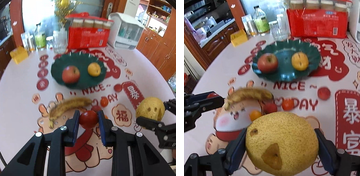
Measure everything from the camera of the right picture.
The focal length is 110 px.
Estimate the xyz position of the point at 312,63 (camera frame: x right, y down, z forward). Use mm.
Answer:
(127, -82, 315)

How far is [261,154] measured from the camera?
0.075 m

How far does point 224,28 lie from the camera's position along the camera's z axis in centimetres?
140.5

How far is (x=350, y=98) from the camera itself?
8.86 inches

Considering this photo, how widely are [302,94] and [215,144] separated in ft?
0.949

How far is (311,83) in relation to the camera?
0.942 feet

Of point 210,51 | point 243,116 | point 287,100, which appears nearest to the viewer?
point 287,100

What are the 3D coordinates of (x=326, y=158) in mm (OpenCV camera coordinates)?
(43, 56, 63)

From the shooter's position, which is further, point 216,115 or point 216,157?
point 216,115

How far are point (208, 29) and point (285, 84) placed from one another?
62.43 inches

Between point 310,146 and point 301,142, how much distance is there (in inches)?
0.41

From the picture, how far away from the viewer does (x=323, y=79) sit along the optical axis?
0.940 ft

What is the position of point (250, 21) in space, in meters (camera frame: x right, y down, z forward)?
(-0.136, -0.413, 0.556)

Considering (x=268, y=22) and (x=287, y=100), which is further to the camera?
(x=268, y=22)

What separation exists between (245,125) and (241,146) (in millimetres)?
185

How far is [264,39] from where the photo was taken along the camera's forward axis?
55.2 cm

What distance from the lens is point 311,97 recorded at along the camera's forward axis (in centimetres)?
26.0

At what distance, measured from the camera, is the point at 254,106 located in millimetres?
291

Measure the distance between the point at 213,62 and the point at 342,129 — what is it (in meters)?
0.690

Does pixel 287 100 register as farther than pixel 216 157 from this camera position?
Yes

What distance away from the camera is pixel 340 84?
26.0cm

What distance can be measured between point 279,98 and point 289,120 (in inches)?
7.78

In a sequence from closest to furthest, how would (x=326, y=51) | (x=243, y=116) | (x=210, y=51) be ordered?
(x=243, y=116) < (x=326, y=51) < (x=210, y=51)
